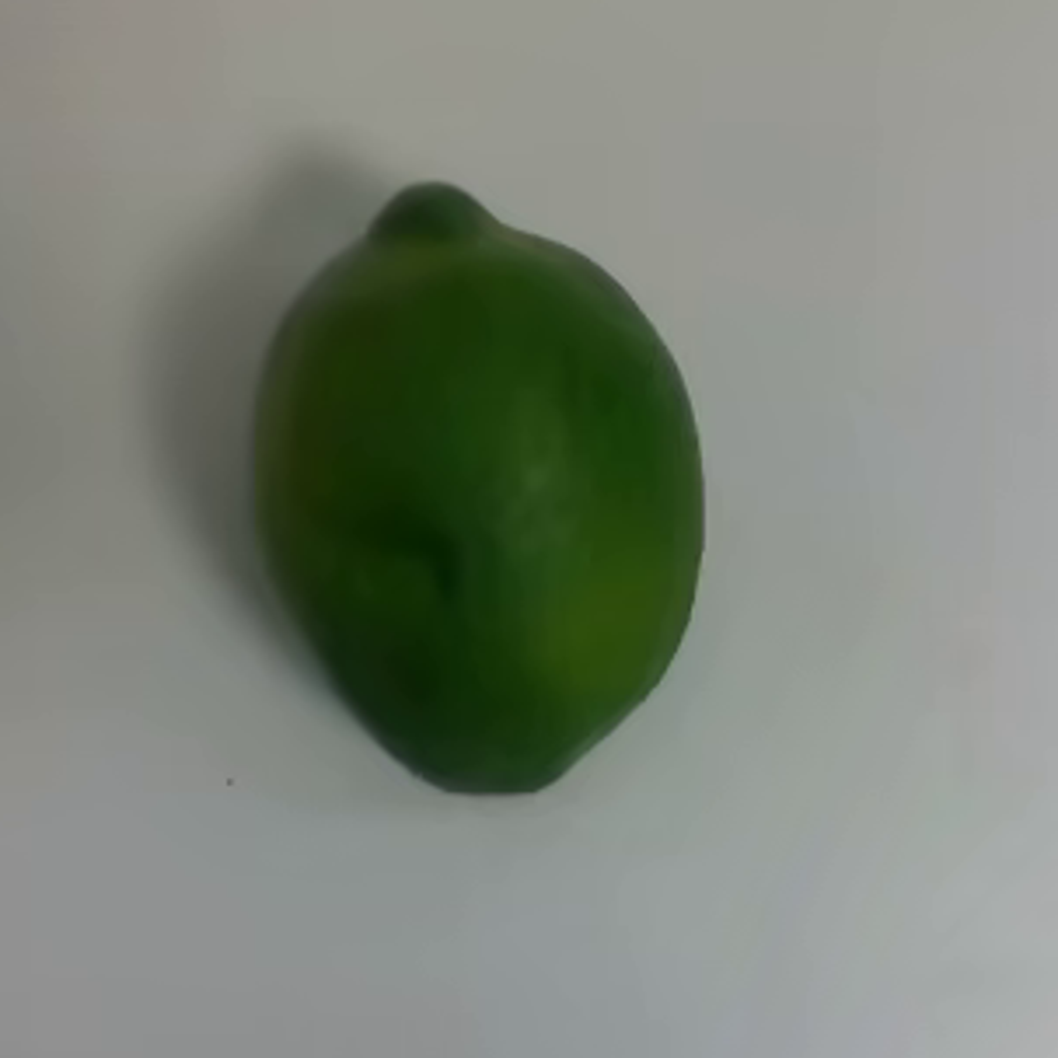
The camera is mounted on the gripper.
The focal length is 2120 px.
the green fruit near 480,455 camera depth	29 cm
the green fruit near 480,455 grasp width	7 cm
